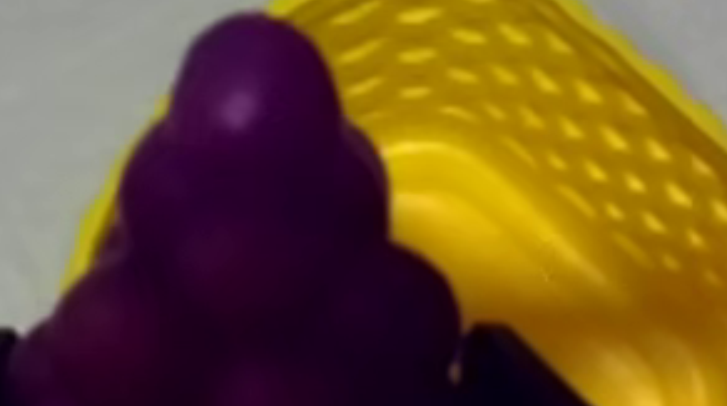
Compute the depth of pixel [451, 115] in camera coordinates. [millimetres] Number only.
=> 360
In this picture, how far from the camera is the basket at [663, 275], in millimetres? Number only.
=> 338
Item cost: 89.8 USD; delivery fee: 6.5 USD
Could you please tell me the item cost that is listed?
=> The listed item cost is 89.8 USD.
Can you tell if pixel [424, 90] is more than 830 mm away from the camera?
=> no
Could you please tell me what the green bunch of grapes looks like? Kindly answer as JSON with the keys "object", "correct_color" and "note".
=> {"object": "bunch of grapes", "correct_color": "purple", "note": "The grapes in the photo are purple, not green."}
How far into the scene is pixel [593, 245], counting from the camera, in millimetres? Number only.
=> 353
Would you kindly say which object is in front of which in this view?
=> The bunch of grapes is in front of the basket, partly hiding it from view.
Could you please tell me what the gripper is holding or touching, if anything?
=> The gripper's dark fingers appear to be at either side of the purple bunch of grapes, though it isn't clear whether they are gripping it.
